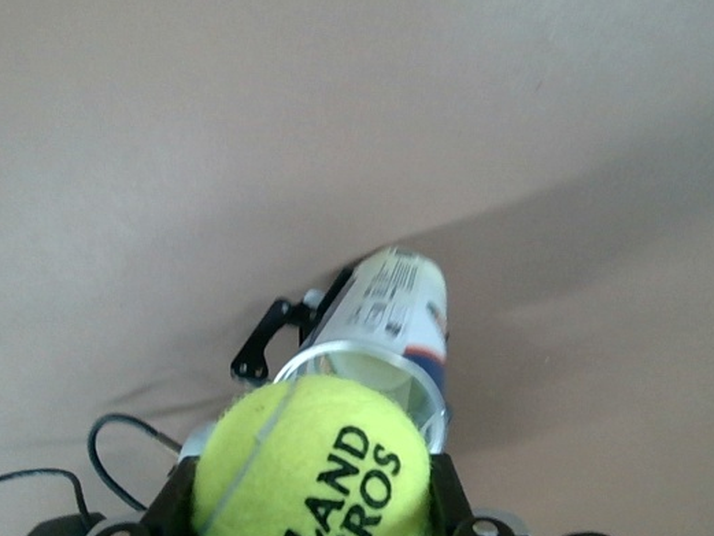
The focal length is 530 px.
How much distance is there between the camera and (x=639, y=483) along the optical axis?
445 millimetres

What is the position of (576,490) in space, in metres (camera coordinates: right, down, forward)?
(0.191, 0.193, 0.455)

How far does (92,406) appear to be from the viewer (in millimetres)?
479

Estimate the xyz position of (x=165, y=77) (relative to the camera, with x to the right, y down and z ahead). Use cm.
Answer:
(-14.1, -14.0, 38.9)

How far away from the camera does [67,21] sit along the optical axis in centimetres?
38.2

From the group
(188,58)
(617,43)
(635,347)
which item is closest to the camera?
(617,43)

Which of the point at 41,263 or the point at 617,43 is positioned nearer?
the point at 617,43

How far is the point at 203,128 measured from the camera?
0.398m

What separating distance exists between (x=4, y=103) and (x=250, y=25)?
20.3 cm

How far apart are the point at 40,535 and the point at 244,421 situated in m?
0.411

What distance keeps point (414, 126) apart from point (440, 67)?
0.140 feet

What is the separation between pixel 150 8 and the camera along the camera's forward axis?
1.234ft

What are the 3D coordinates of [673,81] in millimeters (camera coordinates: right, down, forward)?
(210, -124, 354)

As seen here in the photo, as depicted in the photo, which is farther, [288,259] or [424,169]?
[288,259]

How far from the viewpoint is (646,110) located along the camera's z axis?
36.1 centimetres

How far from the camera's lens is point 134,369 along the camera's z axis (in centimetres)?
46.3

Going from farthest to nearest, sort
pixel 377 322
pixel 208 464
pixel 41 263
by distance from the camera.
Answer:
pixel 41 263 → pixel 377 322 → pixel 208 464

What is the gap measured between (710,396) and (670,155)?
0.647 ft

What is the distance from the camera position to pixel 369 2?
36.2cm

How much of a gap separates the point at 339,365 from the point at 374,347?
1.9cm

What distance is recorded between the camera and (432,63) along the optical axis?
1.208 ft

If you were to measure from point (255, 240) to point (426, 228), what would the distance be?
0.440 feet

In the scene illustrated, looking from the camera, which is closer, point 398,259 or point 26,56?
point 398,259
